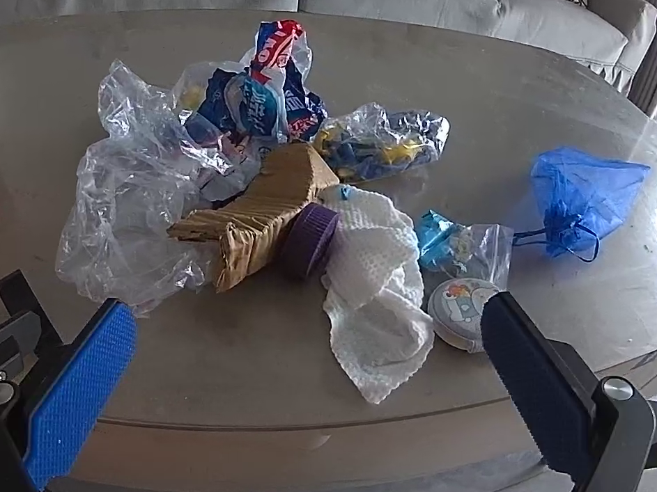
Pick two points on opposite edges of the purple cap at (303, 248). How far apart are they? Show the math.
Physical size ≈ 4.7 cm
Endpoints: (289, 276), (324, 207)
Size in the image = √((324 - 289)² + (276 - 207)²) = 77 px
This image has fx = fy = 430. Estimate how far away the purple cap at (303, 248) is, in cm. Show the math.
Distance from the camera = focal length × physical size / size in the image = 430 × 4.7 / 77 = 26.2 cm
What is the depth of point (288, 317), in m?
0.247
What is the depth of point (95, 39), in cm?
57.4
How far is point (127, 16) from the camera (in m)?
0.667
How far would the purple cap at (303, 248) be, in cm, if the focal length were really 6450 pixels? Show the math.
Distance from the camera = focal length × physical size / size in the image = 6450 × 4.7 / 77 = 393.7 cm
